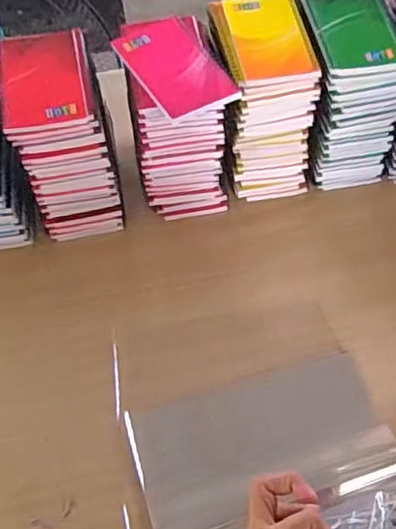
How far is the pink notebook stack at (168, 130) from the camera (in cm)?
68.6
